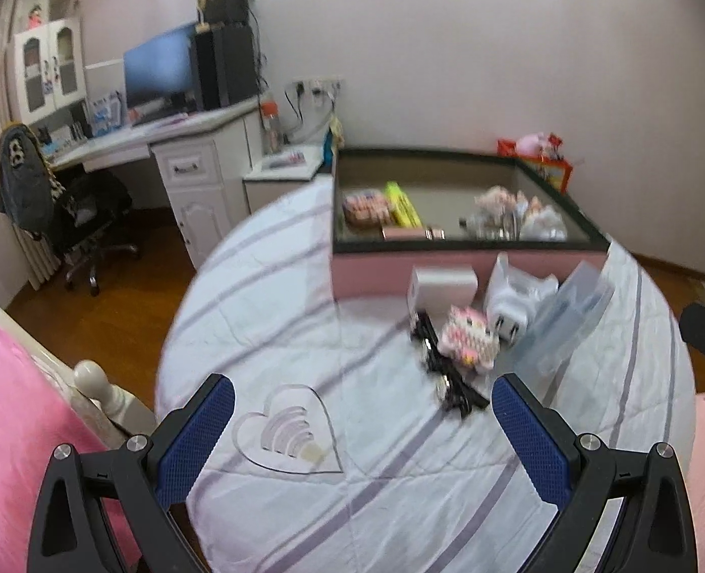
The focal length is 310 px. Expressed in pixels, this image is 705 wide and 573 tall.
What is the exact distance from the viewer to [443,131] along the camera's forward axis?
1.273 meters

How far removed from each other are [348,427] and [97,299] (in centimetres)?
174.6

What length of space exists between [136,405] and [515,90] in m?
1.715

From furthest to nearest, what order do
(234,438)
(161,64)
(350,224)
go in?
(161,64)
(350,224)
(234,438)

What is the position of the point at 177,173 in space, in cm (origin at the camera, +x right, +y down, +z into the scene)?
(-68.1, -43.6, 101.1)

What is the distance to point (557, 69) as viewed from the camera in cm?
92.9

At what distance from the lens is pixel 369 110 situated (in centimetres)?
126.8

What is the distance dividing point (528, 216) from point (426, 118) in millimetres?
1184

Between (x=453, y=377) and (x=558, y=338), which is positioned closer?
(x=558, y=338)

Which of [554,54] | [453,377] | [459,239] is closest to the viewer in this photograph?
[453,377]

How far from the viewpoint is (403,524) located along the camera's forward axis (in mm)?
129

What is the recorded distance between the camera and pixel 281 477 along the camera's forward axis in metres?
0.151

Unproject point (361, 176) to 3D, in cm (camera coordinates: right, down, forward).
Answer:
(1.1, -15.4, 41.7)

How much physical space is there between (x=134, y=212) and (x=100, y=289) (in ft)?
2.460

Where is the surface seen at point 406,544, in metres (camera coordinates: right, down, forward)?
(0.027, 0.136, 0.120)

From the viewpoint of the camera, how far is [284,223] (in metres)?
0.351

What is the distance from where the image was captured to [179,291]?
4.270ft

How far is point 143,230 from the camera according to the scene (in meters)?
1.728

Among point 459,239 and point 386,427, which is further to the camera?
point 459,239

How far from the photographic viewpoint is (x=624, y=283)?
0.268 metres

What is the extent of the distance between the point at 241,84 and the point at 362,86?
21.04 inches

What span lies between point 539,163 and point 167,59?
5.885ft

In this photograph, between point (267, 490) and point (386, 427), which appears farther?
point (386, 427)
